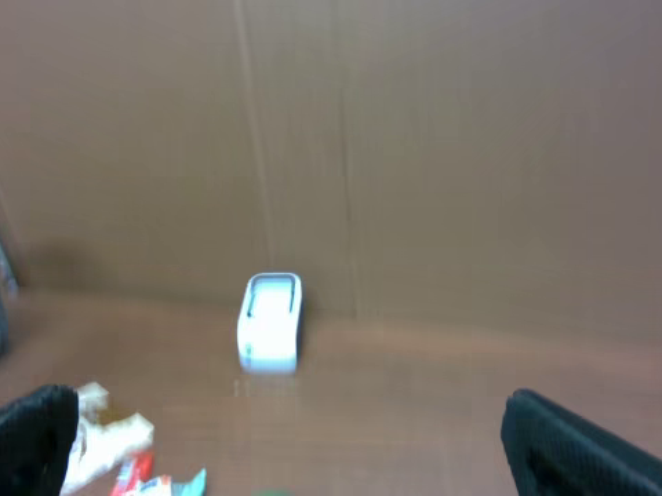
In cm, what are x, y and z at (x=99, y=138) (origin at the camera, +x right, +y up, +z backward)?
(-41.3, 19.6, -76.4)

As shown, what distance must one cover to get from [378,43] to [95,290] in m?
0.765

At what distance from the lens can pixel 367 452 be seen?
0.519 meters

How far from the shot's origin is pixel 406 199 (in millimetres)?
663

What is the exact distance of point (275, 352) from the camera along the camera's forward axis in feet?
2.159

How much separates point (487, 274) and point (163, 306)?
1.953 feet

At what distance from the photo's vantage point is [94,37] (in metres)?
0.686

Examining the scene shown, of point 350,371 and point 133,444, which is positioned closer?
point 133,444

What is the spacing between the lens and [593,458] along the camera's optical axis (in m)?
0.071

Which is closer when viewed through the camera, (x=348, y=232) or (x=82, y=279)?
(x=348, y=232)

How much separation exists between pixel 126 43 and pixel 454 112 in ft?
1.673

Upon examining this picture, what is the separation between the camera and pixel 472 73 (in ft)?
1.875

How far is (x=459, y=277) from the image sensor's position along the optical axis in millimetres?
692

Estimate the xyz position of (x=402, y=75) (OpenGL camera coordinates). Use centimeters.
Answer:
(9.2, 22.6, -59.3)

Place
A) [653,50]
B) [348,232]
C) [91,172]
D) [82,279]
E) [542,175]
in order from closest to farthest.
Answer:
[653,50]
[542,175]
[348,232]
[91,172]
[82,279]

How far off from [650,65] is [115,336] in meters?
0.864

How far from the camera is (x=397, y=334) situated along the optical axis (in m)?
0.726

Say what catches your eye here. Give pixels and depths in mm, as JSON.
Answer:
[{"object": "scanner", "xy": [272, 324], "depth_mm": 664}]
